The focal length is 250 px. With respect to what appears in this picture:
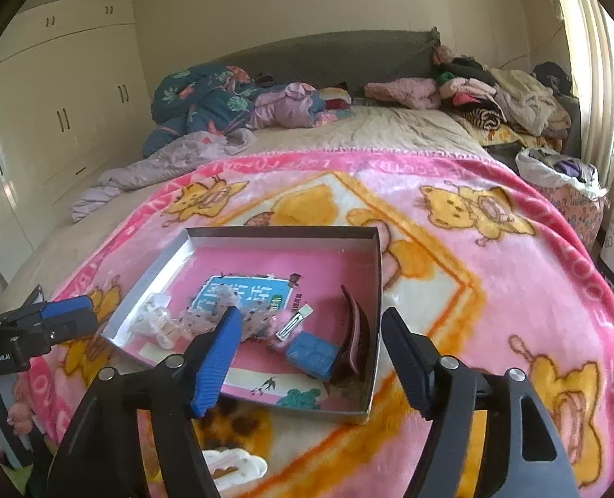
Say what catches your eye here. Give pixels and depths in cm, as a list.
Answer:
- silver snap hair clip (294, 322): 22.5 cm
- small blue square case (314, 354): 19.8 cm

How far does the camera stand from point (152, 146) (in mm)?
1096

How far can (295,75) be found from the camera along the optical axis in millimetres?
1623

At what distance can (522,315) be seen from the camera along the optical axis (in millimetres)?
198

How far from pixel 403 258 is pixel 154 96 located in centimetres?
156.1

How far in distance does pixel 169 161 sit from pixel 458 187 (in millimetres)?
1027

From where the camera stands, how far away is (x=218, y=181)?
62.3 centimetres

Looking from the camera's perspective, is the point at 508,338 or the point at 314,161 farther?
the point at 314,161

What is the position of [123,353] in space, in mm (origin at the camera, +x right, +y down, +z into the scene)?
(-201, 114, 205)

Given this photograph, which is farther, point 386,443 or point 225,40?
point 225,40

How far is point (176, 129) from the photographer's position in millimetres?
1098

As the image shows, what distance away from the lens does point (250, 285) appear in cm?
30.5

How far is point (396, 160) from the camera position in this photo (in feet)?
1.906

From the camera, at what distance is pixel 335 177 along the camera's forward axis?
0.538m

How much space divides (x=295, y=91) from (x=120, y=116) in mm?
2091

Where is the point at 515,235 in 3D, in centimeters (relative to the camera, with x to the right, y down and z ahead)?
(32.4, -2.0, 29.5)

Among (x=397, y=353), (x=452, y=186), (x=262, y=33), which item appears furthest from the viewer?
(x=262, y=33)

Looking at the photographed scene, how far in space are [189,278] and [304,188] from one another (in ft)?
0.952
